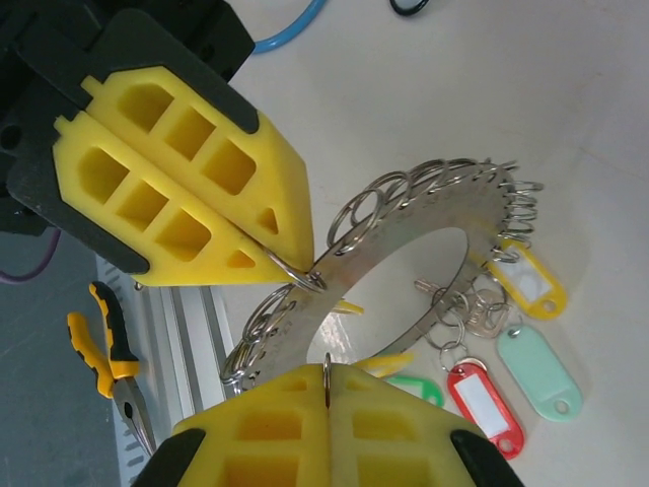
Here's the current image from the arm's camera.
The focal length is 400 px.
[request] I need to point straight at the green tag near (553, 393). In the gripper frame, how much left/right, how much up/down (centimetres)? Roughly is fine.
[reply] right 11, down 8
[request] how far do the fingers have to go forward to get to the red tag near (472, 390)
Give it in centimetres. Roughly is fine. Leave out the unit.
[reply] 8
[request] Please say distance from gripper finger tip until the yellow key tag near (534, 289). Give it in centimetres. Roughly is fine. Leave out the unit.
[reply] 16
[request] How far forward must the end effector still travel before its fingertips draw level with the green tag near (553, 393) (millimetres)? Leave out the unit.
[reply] 72
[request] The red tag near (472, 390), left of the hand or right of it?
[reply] right
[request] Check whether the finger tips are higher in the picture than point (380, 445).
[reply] yes
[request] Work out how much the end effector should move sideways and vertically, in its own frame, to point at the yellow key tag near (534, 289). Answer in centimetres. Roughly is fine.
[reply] right 11, down 4
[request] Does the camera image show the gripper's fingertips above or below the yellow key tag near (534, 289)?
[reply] below
